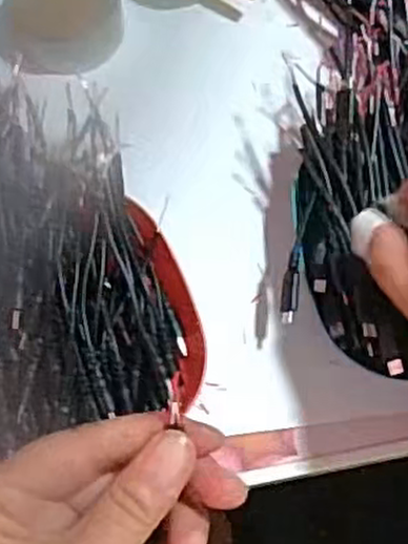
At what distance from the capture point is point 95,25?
0.462 metres

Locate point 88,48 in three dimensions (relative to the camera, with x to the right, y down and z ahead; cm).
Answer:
(-6.6, -12.8, 45.6)

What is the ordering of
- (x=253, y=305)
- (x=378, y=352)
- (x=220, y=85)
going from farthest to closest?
(x=220, y=85) → (x=253, y=305) → (x=378, y=352)

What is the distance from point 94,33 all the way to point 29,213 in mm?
145

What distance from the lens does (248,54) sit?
18.22 inches

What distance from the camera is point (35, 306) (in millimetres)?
359

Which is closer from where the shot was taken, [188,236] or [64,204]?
[64,204]

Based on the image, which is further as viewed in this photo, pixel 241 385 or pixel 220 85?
pixel 220 85

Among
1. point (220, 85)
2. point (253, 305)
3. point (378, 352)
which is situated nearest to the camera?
point (378, 352)

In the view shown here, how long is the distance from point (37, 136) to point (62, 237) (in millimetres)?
57

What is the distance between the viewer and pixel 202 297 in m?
0.407

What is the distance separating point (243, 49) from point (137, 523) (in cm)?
30.5

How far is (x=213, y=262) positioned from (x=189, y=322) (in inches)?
1.97

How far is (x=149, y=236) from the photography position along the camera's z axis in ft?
1.255

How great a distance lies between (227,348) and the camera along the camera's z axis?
0.398 meters

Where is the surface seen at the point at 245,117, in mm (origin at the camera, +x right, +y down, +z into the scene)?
(24, -88, 448)

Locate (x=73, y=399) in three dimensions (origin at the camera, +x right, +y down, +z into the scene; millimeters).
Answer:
(-59, 58, 354)

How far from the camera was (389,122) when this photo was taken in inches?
15.37

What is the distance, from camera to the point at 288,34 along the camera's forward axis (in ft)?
1.529

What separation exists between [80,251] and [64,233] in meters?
0.011

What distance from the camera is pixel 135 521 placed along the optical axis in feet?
0.812

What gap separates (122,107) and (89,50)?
0.136 ft

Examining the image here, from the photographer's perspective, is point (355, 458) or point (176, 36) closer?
point (355, 458)
